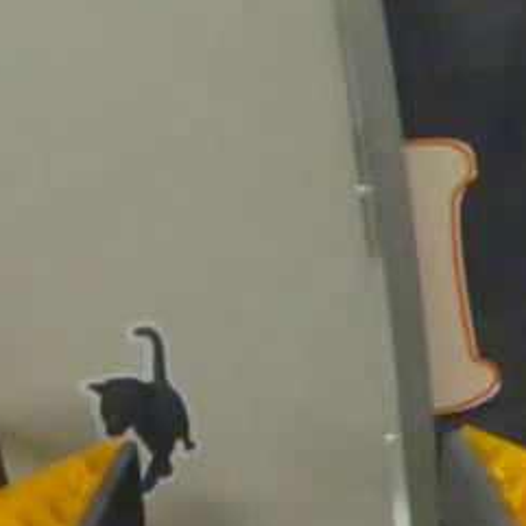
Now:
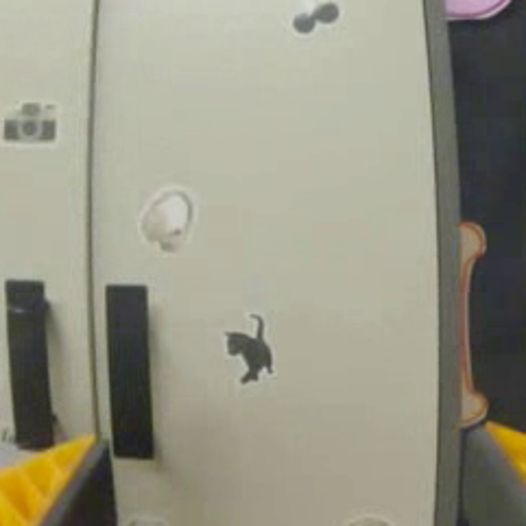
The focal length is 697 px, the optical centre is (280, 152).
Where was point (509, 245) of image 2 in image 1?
[509, 164]
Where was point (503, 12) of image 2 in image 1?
out of view
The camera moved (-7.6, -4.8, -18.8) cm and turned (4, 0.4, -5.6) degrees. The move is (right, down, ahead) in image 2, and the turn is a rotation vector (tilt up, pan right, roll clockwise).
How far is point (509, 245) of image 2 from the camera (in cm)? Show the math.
In image 1: (509, 164)
Lens distortion: too large to triangulate
Estimated depth: about 84.0 cm
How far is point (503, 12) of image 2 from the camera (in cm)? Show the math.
In image 1: out of view, so can't triangulate
Estimated depth: about 87.7 cm
